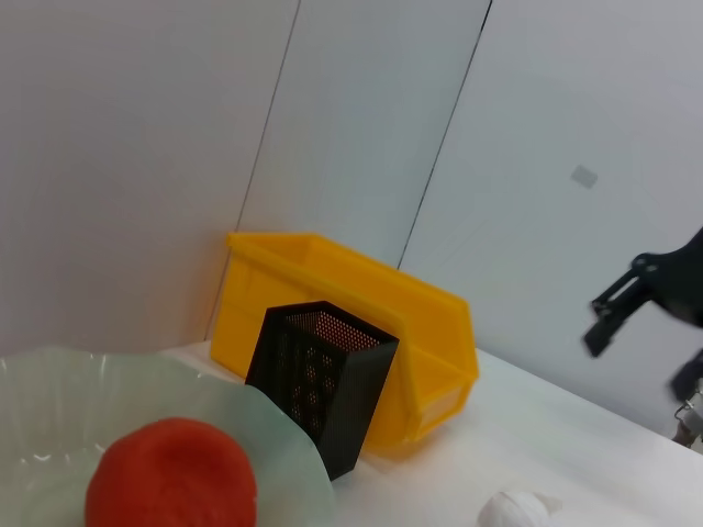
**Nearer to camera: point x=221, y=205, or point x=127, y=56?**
point x=127, y=56

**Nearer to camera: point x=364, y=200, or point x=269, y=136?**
point x=269, y=136

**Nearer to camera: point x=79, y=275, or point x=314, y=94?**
point x=79, y=275

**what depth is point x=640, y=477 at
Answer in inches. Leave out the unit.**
26.2

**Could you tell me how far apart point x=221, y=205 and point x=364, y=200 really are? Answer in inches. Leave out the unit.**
10.5

